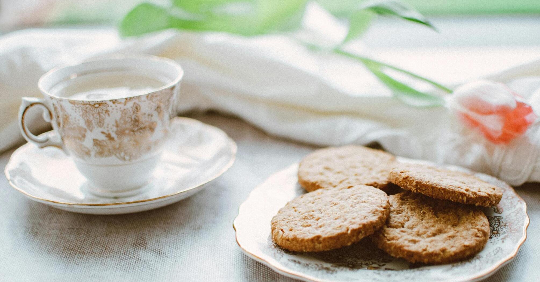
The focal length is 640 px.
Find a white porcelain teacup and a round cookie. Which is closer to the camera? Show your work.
White porcelain teacup: pixel (110, 117), depth ≈ 38.2 cm
Round cookie: pixel (431, 230), depth ≈ 34.4 cm
Depths: 34.4 < 38.2
Answer: round cookie
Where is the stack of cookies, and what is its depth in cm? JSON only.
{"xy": [383, 215], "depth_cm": 34.3}
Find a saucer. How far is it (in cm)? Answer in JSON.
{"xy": [165, 188], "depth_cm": 41.5}
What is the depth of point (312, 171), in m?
0.41
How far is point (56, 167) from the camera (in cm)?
43.5
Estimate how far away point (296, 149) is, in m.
0.49
